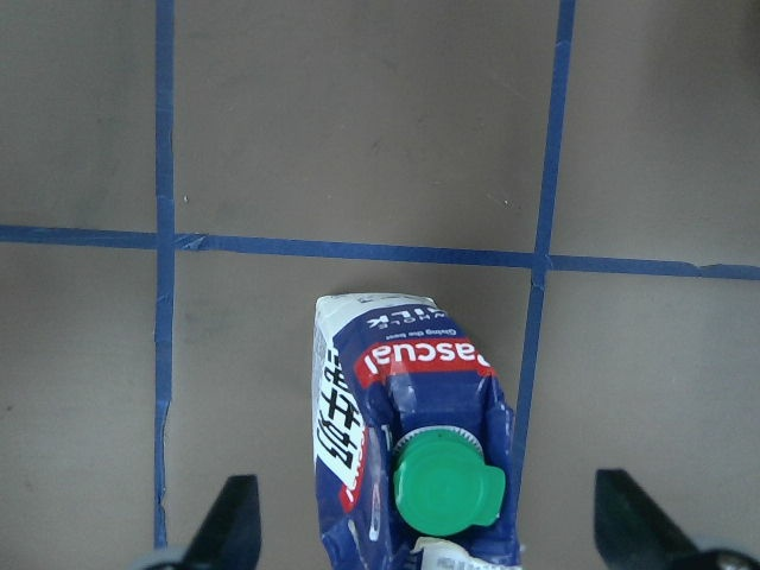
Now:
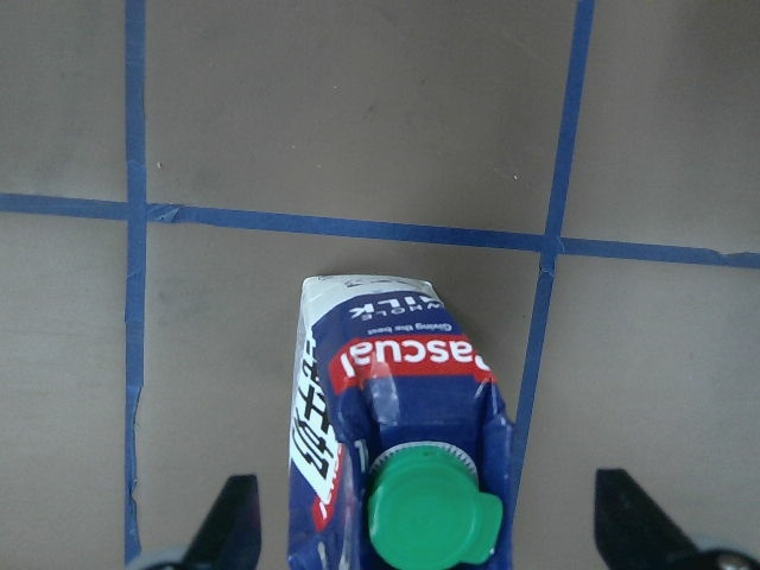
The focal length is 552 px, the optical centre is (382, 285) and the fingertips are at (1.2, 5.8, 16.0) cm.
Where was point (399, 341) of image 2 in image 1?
[413, 344]
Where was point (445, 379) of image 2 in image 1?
[453, 374]
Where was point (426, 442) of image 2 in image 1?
[439, 426]
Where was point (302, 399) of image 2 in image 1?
[325, 402]
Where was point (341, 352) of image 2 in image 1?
[364, 354]
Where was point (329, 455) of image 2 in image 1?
[353, 447]
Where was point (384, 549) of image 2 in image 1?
[408, 515]
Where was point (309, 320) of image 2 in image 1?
[328, 332]
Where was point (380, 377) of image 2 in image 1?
[398, 373]
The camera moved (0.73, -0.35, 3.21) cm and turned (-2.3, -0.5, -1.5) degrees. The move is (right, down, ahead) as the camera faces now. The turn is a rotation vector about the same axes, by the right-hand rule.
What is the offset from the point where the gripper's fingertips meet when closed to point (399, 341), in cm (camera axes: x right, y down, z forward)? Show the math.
Same point in image 1: (413, 344)
Lens distortion: small
Without the rotation = (413, 344) rotated by (2.3, 0.5, 1.5) degrees = (416, 323)
Shift in y = 323 - 341 = -18 px
Pixels from centre = 323 - 285 = 38 px
Depth = (focal length · move down - pixels from centre · move ahead) / shift = (552 · (-0.35) - 38 · 3.21) / (-18) = (-193.2 - 121.98) / (-18) = -315.18 / (-18) = 17.5 cm
Right of the camera = (x - centre x) · depth / focal length = (399 - 382) · 17.5 / 552 = 0.5 cm
Down from the camera = (y - centre y) · depth / focal length = (341 - 285) · 17.5 / 552 = 1.8 cm
From the fingertips = (right, down, depth) - fingertips = (0.5, 1.8, 17.5) - (1.2, 5.8, 16.0) = (-0.7, -4.0, 1.5) cm
Between the fingers? no
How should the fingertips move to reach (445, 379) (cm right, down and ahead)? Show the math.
Same point in image 1: (453, 374)
Lens distortion: small
Without the rotation = (453, 374) rotated by (2.3, 0.5, 1.5) degrees = (455, 353)
Shift in y = 353 - 379 = -26 px
Pixels from centre = 353 - 285 = 68 px
Depth = (focal length · move down - pixels from centre · move ahead) / shift = (552 · (-0.35) - 68 · 3.21) / (-26) = (-193.2 - 218.28) / (-26) = -411.48 / (-26) = 15.8 cm
Right of the camera = (x - centre x) · depth / focal length = (445 - 382) · 15.8 / 552 = 1.8 cm
Down from the camera = (y - centre y) · depth / focal length = (379 - 285) · 15.8 / 552 = 2.7 cm
From the fingertips = (right, down, depth) - fingertips = (1.8, 2.7, 15.8) - (1.2, 5.8, 16.0) = (0.6, -3.1, -0.2) cm
Between the fingers? no
